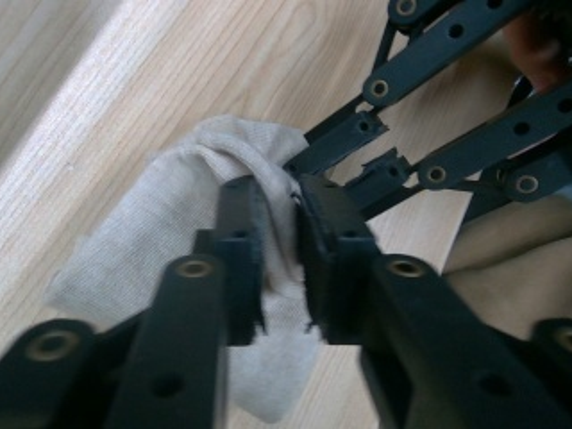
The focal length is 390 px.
Question: the depth at the spot at pixel (306,151), in cm? Format: JSON
Answer: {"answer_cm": 11.9}

Question: Estimate depth: the spot at pixel (328,274). Give it in cm. Format: JSON
Answer: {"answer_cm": 7.3}

Question: how far is it the spot at pixel (453,95) to the spot at pixel (453,202)
Give it in cm. Format: JSON
Answer: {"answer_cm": 5.3}

Question: Length of the straight line joining the spot at pixel (22,229) and the spot at pixel (77,79), in cm? Format: JSON
Answer: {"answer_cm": 5.5}

Question: Quick one: depth of the spot at pixel (522,126), in cm? Format: JSON
Answer: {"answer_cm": 11.0}

Question: How far is the spot at pixel (453,95) from me, looking through this camera, in cm? Format: JSON
Answer: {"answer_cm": 19.8}

